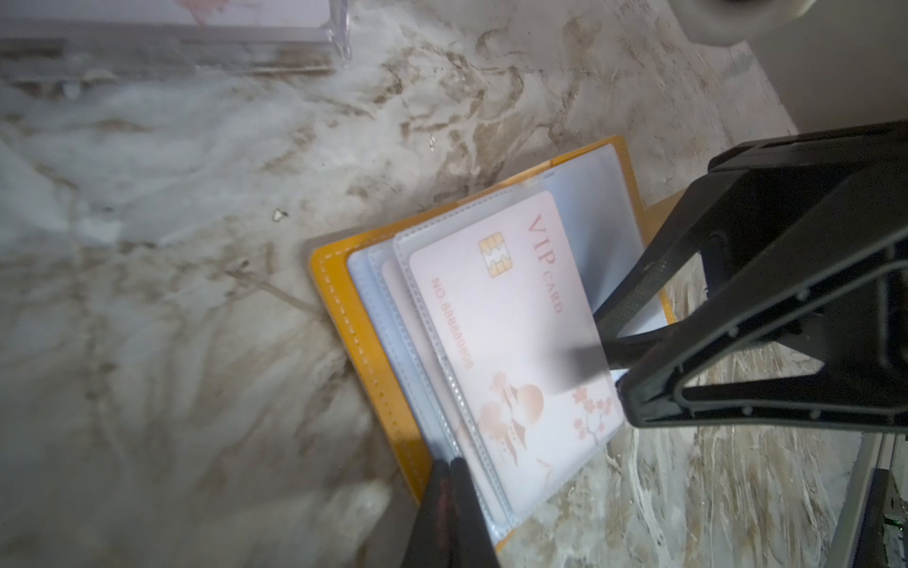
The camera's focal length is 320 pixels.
Calculate the tool-frame translation, excluding approach, that aligns the gripper with the white floral VIP card at (496, 277). (Unit: inches) Tell me briefly. Adjust 0.6 in right and 2.0 in up.
The white floral VIP card at (496, 277) — how far ahead of the fingertips along the approach axis, in inches? Tell me briefly. Looks like 1.1 in.
